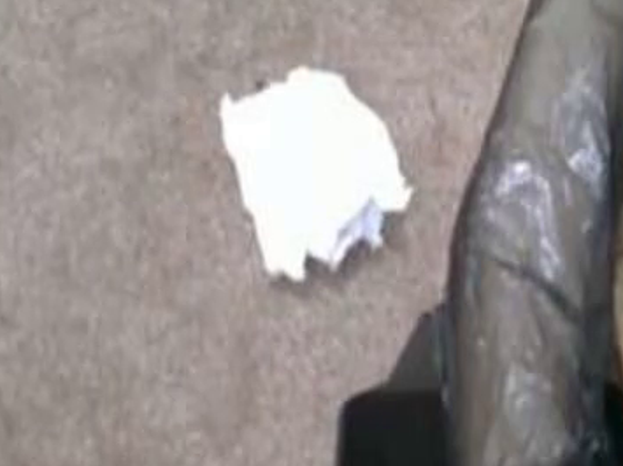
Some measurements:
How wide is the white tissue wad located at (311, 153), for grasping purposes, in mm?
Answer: 90 millimetres
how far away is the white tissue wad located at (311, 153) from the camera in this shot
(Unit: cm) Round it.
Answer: 50 centimetres
